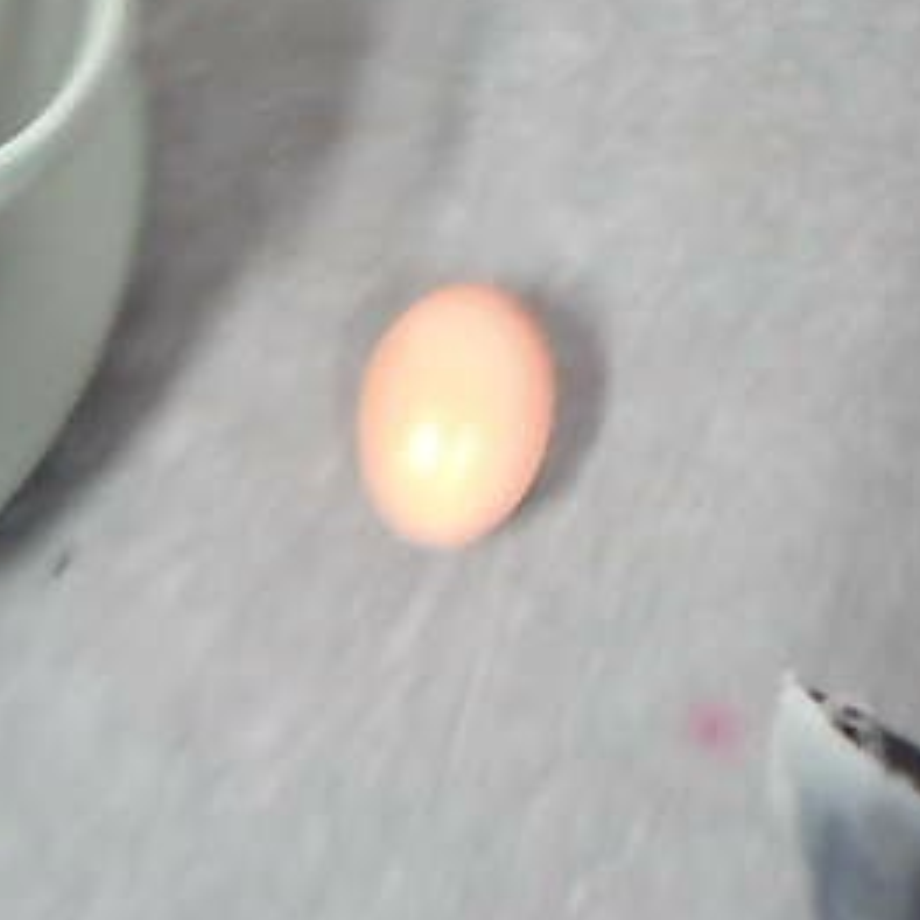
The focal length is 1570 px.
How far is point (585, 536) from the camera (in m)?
0.356
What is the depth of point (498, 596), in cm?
35.7
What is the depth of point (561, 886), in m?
0.329
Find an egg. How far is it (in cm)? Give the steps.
Location: (453, 414)
Edges: (458, 285), (458, 547)
Apparent size = 547 − 285 = 262 px
True size ≈ 5.9 cm
Depth = focal length × true size ÷ apparent size = 1570 × 5.9 ÷ 262 = 35.4 cm
